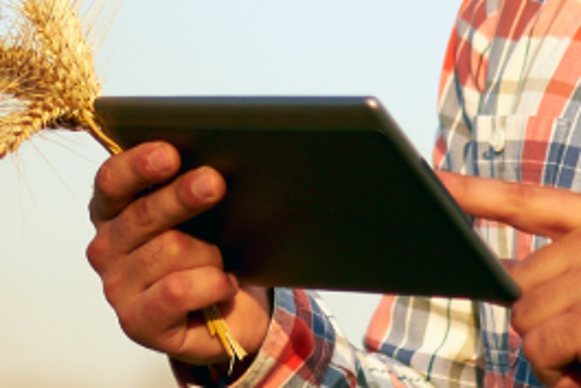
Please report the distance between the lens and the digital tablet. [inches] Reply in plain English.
Estimated at 23.7 in.
